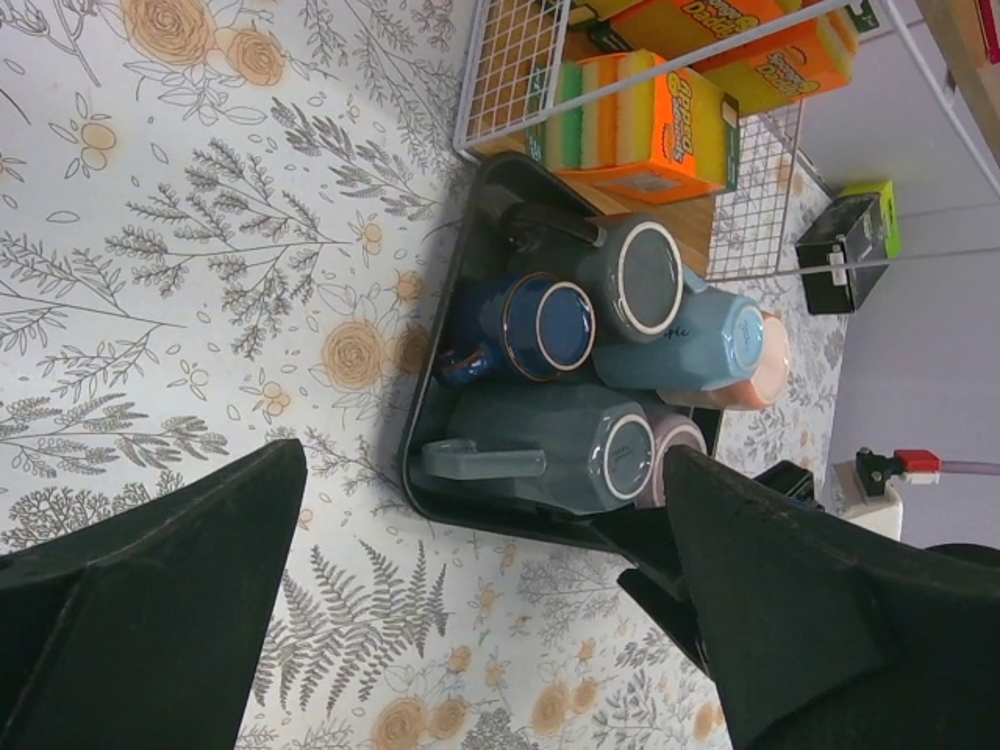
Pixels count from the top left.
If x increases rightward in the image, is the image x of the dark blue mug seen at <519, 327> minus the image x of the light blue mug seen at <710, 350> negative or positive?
negative
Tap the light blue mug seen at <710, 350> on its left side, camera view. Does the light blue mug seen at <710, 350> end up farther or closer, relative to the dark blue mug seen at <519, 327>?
farther
